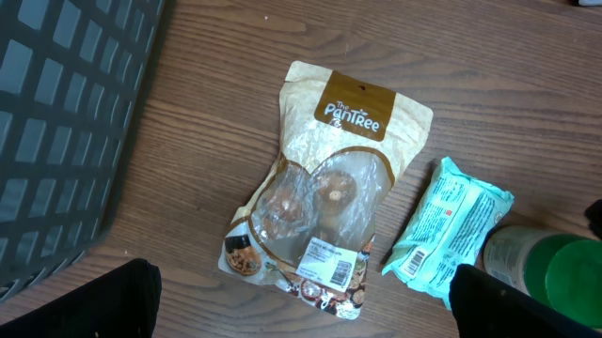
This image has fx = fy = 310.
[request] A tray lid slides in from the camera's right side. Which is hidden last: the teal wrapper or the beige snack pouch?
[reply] the beige snack pouch
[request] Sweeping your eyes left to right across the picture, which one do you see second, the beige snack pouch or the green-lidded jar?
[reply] the green-lidded jar
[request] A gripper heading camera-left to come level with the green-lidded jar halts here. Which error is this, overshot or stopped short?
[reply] overshot
